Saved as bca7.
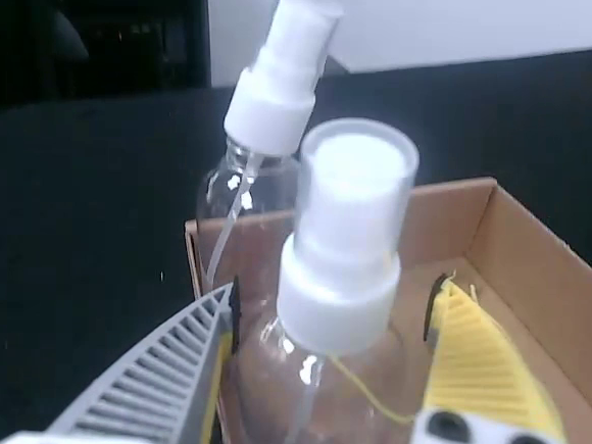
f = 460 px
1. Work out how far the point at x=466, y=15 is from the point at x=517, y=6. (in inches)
4.5 inches
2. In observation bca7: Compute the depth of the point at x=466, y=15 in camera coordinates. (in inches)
34.5 inches
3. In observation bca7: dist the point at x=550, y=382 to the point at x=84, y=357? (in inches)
8.1 inches
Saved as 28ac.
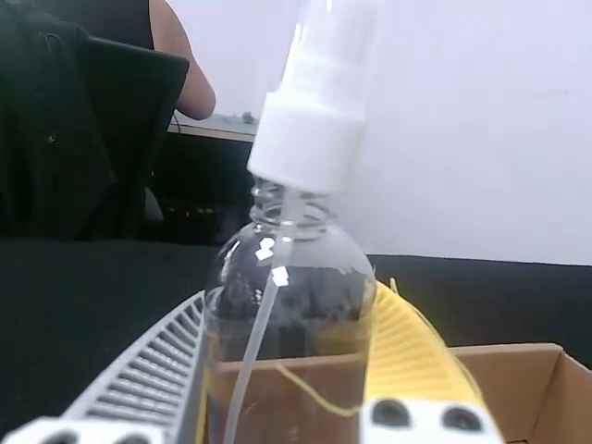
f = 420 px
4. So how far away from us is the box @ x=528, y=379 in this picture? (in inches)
6.9 inches
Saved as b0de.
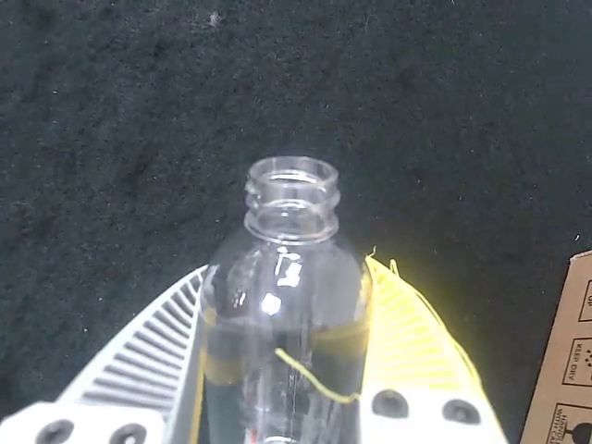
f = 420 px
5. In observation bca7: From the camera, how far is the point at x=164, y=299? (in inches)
9.2 inches
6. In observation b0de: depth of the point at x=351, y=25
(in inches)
9.4 inches
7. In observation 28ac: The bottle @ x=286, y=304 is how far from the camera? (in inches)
3.6 inches
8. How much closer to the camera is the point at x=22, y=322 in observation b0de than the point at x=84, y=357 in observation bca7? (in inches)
1.7 inches
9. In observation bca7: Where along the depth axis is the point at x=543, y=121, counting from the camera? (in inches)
16.4 inches
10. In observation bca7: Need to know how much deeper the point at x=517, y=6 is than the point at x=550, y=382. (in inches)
22.3 inches
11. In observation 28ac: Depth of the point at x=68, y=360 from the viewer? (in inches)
9.6 inches
